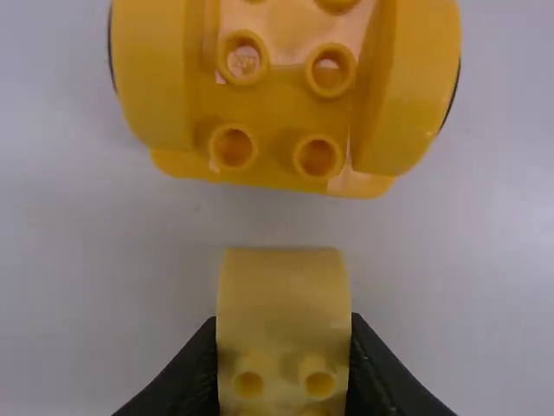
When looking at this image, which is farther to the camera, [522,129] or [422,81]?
[522,129]

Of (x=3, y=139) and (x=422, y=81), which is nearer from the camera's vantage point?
(x=422, y=81)

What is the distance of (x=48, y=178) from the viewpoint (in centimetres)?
8.9

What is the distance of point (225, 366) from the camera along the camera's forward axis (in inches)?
3.01

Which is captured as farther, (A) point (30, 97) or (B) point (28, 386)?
(B) point (28, 386)

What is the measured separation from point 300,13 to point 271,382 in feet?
0.25

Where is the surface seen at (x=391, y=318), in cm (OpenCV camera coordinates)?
(3.3, 3.3, 10.4)

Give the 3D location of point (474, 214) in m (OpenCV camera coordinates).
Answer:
(0.055, 0.001, 0.096)

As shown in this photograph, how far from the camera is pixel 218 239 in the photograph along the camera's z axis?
95mm

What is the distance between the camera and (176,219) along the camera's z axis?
0.09 metres

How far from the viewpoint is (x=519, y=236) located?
0.10 m

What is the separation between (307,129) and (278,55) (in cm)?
1.5

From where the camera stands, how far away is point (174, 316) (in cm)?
10.0

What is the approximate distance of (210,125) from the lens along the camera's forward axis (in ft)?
0.21

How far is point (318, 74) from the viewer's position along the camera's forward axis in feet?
0.21

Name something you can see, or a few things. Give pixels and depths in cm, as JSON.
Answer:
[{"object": "yellow block", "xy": [285, 316], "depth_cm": 7.7}]

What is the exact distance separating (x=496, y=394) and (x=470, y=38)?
4.41 inches

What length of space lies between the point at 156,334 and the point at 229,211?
45 millimetres
